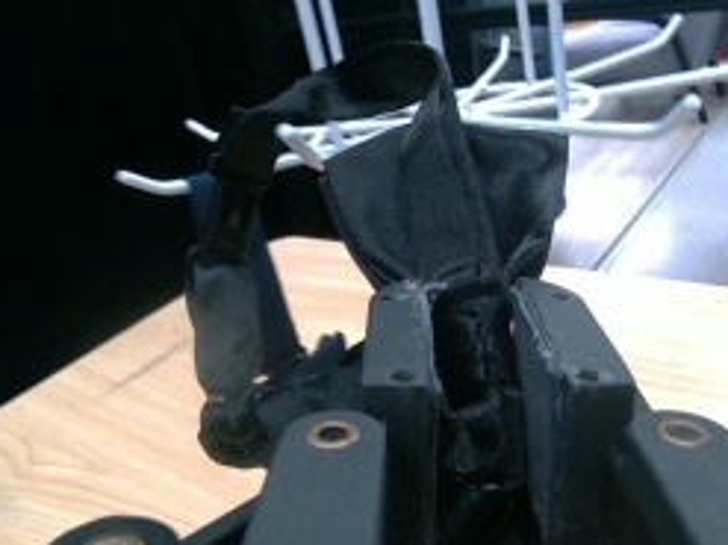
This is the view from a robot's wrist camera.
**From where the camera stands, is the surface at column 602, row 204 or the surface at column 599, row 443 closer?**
the surface at column 599, row 443

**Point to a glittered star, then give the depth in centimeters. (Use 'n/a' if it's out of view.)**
n/a

